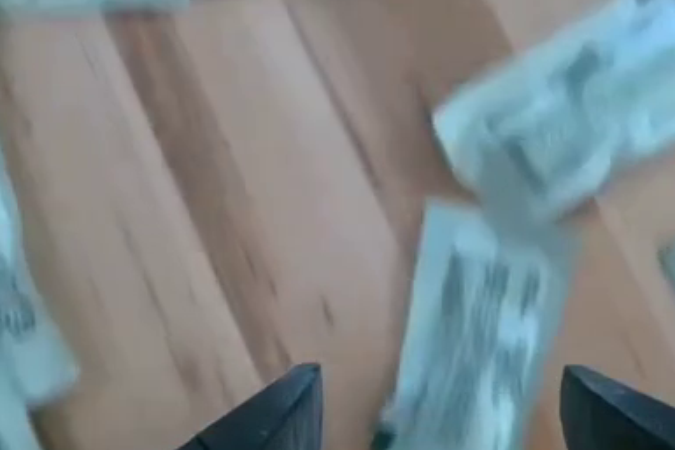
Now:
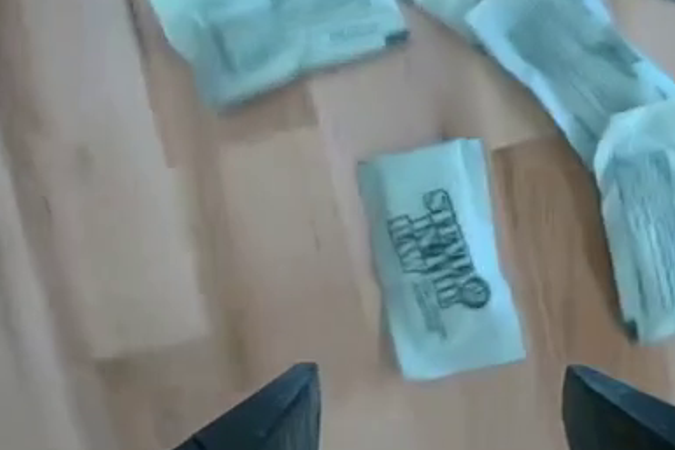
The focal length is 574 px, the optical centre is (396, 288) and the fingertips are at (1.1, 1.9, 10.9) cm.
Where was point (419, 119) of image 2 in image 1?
out of view
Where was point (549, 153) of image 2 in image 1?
out of view
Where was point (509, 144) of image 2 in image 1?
out of view
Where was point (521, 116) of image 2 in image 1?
out of view
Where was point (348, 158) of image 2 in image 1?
[647, 249]
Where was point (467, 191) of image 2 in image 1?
out of view
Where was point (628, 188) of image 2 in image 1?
out of view
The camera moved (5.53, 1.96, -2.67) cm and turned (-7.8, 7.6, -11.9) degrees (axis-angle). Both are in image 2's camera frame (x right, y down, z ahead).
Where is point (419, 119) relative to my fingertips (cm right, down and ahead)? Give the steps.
In image 1: out of view, so can't triangulate
Depth ≈ 15.8 cm
Right of the camera = (x - centre x) · depth / focal length = (419 - 396) · 15.8 / 574 = 0.6 cm
Down from the camera = (y - centre y) · depth / focal length = (119 - 288) · 15.8 / 574 = -4.7 cm
Offset = (right, down, depth) - fingertips = (0.6, -4.7, 15.8) - (1.1, 1.9, 10.9) = (-0.5, -6.6, 4.9) cm
Between the fingers? no
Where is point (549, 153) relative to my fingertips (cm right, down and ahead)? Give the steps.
In image 1: out of view, so can't triangulate
Depth ≈ 15.8 cm
Right of the camera = (x - centre x) · depth / focal length = (549 - 396) · 15.8 / 574 = 4.2 cm
Down from the camera = (y - centre y) · depth / focal length = (153 - 288) · 15.8 / 574 = -3.7 cm
Offset = (right, down, depth) - fingertips = (4.2, -3.7, 15.8) - (1.1, 1.9, 10.9) = (3.1, -5.6, 4.9) cm
Between the fingers? no
